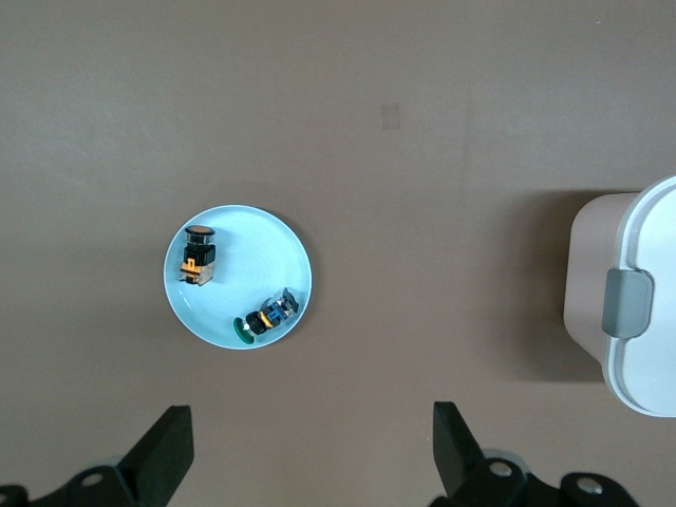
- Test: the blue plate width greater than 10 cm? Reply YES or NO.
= YES
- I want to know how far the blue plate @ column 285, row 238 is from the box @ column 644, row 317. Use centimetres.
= 38.2
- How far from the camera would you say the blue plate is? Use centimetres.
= 51.1
